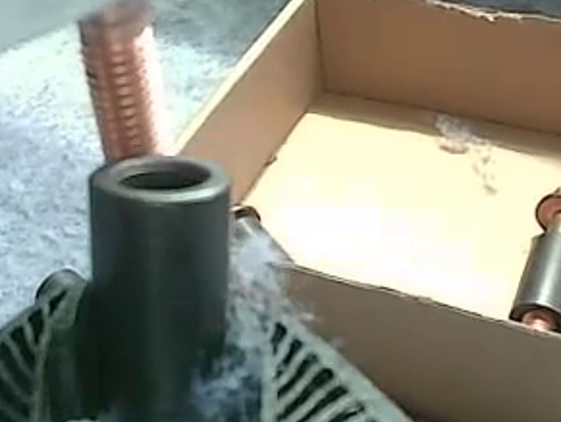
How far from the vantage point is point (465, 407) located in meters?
0.244

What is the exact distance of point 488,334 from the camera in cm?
22.2

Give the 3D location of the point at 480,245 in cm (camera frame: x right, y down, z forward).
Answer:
(6.9, 1.2, 30.7)

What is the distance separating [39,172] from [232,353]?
263 mm

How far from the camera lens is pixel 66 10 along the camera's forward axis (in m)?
0.093

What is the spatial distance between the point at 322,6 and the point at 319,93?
4.0 cm

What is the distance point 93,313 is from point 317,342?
1.13 inches

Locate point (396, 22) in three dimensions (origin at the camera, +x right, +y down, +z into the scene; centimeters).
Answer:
(4.6, -7.6, 34.9)

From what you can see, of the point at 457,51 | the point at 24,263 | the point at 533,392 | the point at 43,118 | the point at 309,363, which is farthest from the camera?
the point at 43,118

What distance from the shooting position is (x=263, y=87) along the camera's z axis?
1.073ft

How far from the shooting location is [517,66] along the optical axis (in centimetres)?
34.1

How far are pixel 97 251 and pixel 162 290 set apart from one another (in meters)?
0.010

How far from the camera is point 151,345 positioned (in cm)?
10.8

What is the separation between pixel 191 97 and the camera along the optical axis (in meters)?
0.394

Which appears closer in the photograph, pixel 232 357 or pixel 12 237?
pixel 232 357

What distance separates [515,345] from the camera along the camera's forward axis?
22.1 cm

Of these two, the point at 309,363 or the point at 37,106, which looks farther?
the point at 37,106

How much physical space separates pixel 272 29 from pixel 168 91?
86 millimetres

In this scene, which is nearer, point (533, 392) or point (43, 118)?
point (533, 392)

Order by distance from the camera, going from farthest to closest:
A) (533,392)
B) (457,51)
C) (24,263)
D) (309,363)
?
(457,51) > (24,263) > (533,392) > (309,363)

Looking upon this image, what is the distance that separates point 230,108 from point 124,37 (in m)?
0.189

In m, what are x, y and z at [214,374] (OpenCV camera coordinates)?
(-0.008, 0.021, 0.112)

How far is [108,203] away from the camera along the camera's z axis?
105mm
